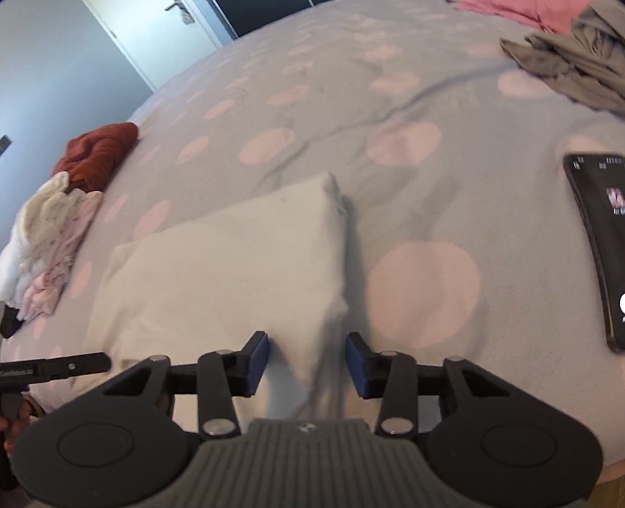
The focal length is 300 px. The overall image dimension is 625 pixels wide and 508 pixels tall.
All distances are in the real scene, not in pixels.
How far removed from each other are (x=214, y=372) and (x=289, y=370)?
64 millimetres

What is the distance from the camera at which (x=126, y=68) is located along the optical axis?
6.840 ft

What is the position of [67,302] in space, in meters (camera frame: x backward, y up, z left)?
(-0.391, -0.078, 0.422)

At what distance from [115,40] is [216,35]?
106.7 centimetres

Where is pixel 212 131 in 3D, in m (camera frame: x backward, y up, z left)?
(-0.482, 0.215, 0.174)

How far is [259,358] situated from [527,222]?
18.9 centimetres

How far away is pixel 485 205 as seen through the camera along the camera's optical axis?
0.192 meters

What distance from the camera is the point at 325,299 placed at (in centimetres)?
14.8

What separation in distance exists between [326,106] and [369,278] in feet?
0.890

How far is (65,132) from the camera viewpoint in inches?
61.19

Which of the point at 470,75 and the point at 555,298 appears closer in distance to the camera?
the point at 555,298

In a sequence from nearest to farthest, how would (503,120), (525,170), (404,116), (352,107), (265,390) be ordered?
(265,390) → (525,170) → (503,120) → (404,116) → (352,107)

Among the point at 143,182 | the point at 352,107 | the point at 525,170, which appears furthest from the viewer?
the point at 143,182

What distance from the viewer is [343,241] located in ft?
0.589

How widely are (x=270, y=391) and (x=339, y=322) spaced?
4.8cm

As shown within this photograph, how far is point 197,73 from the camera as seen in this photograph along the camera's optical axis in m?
1.085

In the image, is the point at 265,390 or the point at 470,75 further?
the point at 470,75

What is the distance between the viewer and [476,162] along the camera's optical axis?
0.711ft

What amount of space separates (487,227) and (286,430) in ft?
0.616

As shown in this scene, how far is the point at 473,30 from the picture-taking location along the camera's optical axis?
1.283 feet

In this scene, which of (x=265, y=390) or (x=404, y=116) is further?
(x=404, y=116)

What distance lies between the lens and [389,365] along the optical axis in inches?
3.56

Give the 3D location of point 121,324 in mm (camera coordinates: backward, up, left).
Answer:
(-234, -63, 175)
